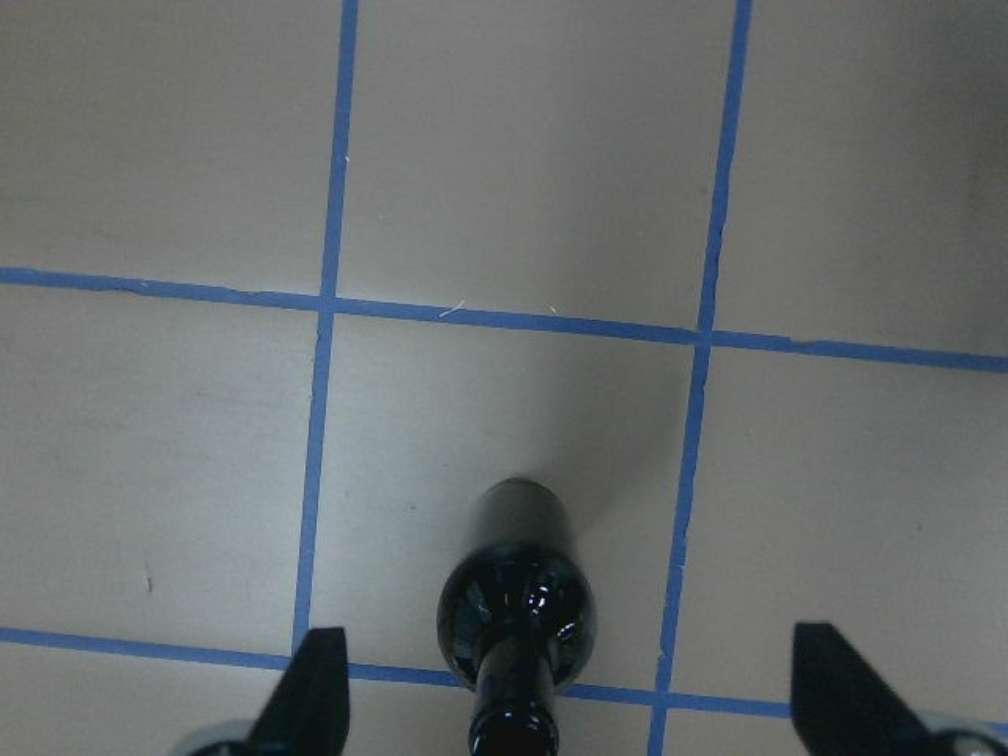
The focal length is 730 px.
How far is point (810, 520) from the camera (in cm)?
46.9
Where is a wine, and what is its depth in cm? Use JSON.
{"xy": [515, 610], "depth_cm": 30.2}
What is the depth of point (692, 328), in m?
0.46
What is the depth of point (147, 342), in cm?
47.1
